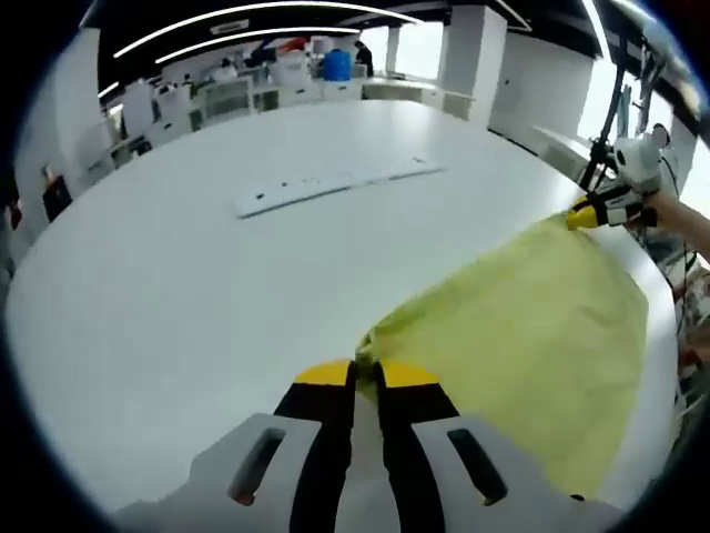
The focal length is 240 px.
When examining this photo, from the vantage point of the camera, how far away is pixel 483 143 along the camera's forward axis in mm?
470

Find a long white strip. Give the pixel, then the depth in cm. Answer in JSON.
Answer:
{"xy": [333, 183], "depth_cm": 26.2}

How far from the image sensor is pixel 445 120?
603mm

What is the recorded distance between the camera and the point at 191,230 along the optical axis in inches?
7.80

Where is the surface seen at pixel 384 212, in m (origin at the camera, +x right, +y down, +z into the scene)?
(0.019, -0.047, 0.228)

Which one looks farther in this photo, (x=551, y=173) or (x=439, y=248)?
(x=551, y=173)

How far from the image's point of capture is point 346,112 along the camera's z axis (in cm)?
55.5

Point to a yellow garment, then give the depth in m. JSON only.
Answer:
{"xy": [521, 322], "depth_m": 0.143}

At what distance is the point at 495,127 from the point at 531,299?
5121 millimetres

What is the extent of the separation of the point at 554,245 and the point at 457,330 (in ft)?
0.614

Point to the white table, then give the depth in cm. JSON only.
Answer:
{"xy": [166, 311], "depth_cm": 13.3}

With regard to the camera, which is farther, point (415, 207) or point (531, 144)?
point (531, 144)

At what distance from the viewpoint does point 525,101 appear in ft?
9.463

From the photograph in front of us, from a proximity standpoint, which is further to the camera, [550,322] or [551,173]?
[551,173]

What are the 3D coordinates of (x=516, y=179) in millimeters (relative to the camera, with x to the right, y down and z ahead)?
(270, -145, 340)

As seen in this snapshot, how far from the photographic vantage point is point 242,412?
0.098 meters

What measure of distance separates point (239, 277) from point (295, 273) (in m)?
0.046

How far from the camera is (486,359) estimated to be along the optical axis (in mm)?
123

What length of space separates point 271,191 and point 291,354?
18.9cm

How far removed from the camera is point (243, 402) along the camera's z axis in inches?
4.04
